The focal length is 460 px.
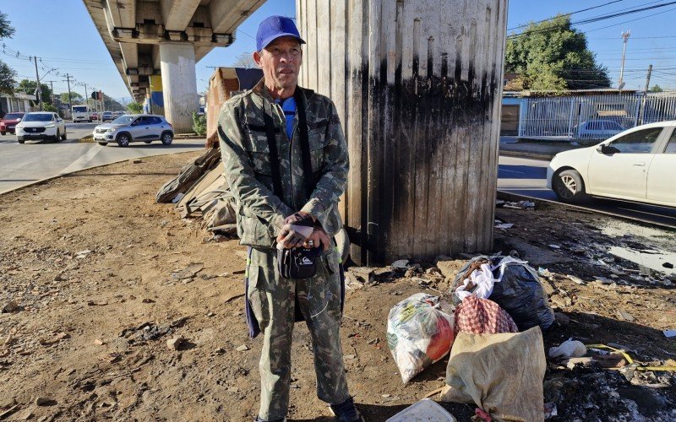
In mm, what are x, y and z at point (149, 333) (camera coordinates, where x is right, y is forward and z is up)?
(-1470, 3551, -957)

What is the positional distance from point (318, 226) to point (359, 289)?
2.21 m

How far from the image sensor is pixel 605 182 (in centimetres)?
831

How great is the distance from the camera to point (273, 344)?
2357 mm

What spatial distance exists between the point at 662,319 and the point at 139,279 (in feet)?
15.9

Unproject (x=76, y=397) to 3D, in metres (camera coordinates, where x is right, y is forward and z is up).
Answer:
(-1.58, 2.75, -1.13)

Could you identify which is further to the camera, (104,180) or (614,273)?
(104,180)

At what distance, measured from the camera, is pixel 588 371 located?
276cm

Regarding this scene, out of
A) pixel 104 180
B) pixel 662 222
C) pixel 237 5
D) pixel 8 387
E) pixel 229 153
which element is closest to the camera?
pixel 229 153

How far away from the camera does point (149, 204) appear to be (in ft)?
27.5

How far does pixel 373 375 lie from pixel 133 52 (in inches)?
1486

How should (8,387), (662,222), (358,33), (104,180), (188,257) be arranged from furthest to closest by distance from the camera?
(104,180), (662,222), (188,257), (358,33), (8,387)

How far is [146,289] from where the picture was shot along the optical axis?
4.53 meters

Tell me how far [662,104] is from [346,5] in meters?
24.2

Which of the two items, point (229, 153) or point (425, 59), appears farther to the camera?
point (425, 59)

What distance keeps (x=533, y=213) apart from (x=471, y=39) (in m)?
3.83

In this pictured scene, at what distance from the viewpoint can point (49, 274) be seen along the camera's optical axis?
4.91 m

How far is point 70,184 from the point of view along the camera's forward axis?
1063 cm

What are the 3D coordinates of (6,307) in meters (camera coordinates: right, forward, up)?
(-2.92, 4.01, -0.85)

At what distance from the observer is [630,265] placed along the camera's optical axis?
5078 mm

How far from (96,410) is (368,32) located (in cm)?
370

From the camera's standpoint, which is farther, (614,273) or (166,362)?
(614,273)

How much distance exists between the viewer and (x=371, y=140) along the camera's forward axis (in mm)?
4465
